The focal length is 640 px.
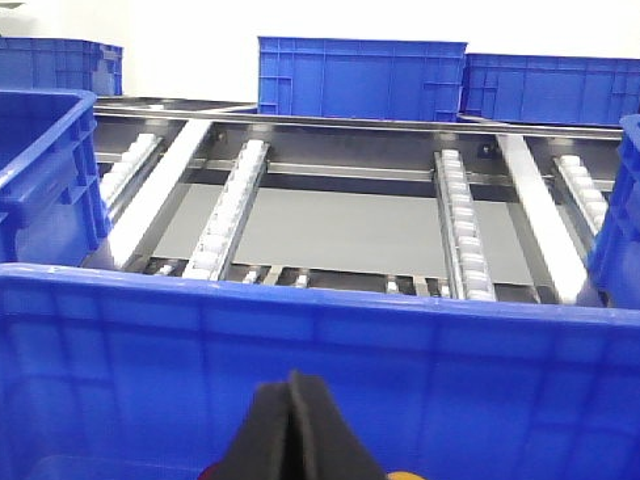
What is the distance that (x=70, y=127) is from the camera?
0.606 metres

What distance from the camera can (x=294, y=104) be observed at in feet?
4.580

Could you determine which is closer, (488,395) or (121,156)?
(488,395)

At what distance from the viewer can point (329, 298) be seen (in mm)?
376

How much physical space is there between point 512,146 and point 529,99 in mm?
759

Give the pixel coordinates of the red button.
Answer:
[206,476]

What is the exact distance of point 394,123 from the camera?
3.424ft

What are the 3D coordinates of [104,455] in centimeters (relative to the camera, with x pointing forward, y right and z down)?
(45.8, -15.6, 15.6)

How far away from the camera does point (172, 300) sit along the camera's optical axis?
380mm

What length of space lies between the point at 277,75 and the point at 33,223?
913 millimetres

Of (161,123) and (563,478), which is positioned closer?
(563,478)

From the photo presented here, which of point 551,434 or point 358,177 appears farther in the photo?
point 358,177

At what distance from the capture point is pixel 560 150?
101.5 centimetres

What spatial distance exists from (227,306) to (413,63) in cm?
109.2

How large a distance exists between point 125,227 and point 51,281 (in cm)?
37.0

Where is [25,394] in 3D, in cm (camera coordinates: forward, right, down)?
(42.4, -19.8, 10.4)

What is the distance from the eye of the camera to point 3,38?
5.579ft

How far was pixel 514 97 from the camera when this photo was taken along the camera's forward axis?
1687 millimetres
